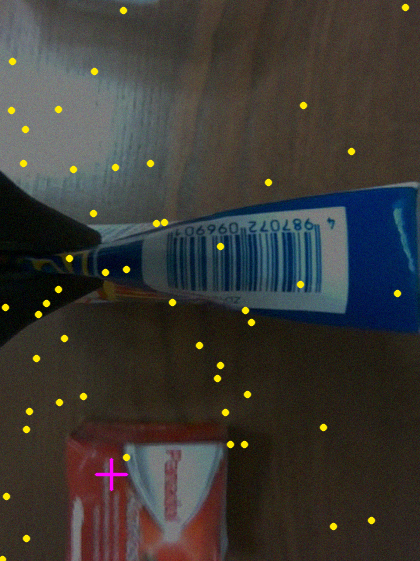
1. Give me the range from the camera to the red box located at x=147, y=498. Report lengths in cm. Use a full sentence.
The camera is separated from the red box located at x=147, y=498 by 19.7 centimetres.
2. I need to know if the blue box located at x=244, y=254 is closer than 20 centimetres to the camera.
yes
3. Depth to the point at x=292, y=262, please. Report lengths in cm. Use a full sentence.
The photo places the point at x=292, y=262 at a depth of 7.4 centimetres.
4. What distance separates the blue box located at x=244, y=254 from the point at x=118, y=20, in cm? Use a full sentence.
Measured point to point, the blue box located at x=244, y=254 and the point at x=118, y=20 are 22.5 centimetres apart.
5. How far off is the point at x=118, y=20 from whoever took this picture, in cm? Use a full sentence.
Relative to the camera, the point at x=118, y=20 sits at a depth of 22.4 centimetres.
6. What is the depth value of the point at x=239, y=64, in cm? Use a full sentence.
The distance between the lens and the point at x=239, y=64 is 22.0 centimetres.
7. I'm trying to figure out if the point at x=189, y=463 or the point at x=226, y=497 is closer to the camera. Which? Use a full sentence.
For the point at x=189, y=463 versus the point at x=226, y=497, closer to the camera is the point at x=189, y=463.
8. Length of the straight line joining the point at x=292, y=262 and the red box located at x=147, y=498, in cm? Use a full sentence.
The direct distance between the point at x=292, y=262 and the red box located at x=147, y=498 works out to 17.5 centimetres.
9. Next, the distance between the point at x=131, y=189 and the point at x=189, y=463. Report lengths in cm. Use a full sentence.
The Euclidean distance from the point at x=131, y=189 to the point at x=189, y=463 measures 15.6 centimetres.
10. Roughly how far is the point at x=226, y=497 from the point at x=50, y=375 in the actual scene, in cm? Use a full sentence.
The distance separating the point at x=226, y=497 and the point at x=50, y=375 is roughly 13.2 centimetres.
